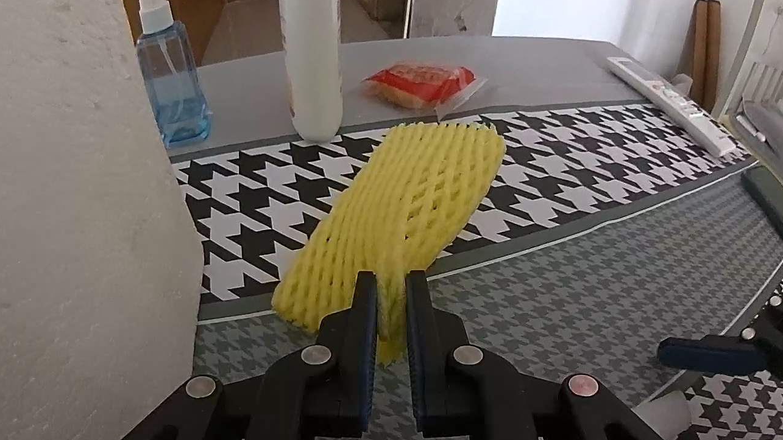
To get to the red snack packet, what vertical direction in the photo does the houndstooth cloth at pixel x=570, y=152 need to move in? up
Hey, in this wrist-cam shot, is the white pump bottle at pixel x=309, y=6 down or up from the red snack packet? up
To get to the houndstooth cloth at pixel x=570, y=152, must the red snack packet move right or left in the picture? right
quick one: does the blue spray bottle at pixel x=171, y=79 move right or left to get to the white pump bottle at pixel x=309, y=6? right
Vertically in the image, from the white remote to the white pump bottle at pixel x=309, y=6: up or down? up
